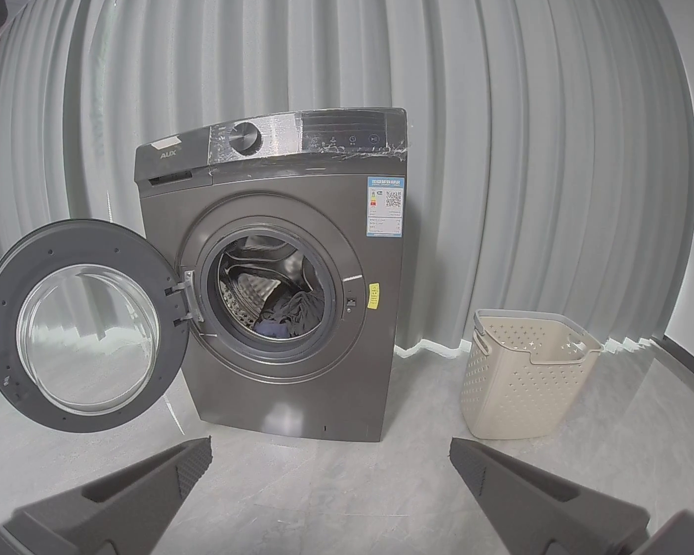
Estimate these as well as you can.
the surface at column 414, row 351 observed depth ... 118.3 centimeters
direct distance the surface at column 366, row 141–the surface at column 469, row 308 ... 95.9 centimeters
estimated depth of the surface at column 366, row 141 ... 43.3 centimeters
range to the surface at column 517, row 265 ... 107.3 centimeters
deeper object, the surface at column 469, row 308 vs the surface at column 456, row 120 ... the surface at column 469, row 308
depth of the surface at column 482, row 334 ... 67.6 centimeters
